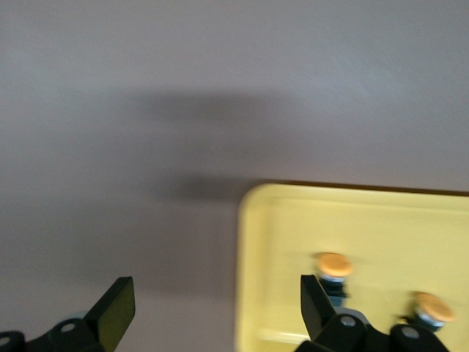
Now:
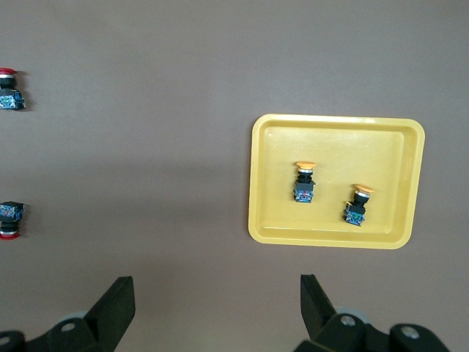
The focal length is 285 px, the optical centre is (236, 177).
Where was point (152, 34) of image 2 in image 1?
[71, 41]
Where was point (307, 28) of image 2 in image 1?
[346, 23]
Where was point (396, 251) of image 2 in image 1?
out of view
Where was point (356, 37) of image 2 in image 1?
[447, 36]
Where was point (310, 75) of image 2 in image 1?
[348, 111]
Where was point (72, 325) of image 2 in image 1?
on the gripper
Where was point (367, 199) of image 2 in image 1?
[439, 328]
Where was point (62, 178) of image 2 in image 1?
out of view
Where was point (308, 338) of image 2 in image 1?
on the gripper
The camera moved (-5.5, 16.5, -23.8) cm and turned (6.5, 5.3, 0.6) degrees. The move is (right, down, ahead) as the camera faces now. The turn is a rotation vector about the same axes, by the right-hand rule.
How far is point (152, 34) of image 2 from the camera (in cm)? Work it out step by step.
Match in image 1: (71, 41)
Lens distortion: small
Without the rotation = (71, 41) rotated by (-6.5, -5.3, -0.6) degrees = (41, 74)
Shift in x = 41 - 152 = -111 px
Pixels from centre = 41 - 236 = -195 px
Depth = (focal length * move right - pixels from centre * move ahead) / shift = (285 * (-5.5) - (-195) * (-23.8)) / (-111) = (-1567.5 - 4641) / (-111) = -6208.5 / (-111) = 55.9 cm
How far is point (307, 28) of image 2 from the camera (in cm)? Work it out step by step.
Match in image 1: (346, 23)
Lens distortion: small
Without the rotation = (346, 23) rotated by (-6.5, -5.3, -0.6) degrees = (311, 65)
Shift in y = 65 - 28 = 37 px
Pixels from centre = 65 - 177 = -112 px
Depth = (focal length * move down - pixels from centre * move ahead) / shift = (285 * 16.5 - (-112) * (-23.8)) / 37 = (4702.5 - 2665.6) / 37 = 2036.9 / 37 = 55.1 cm
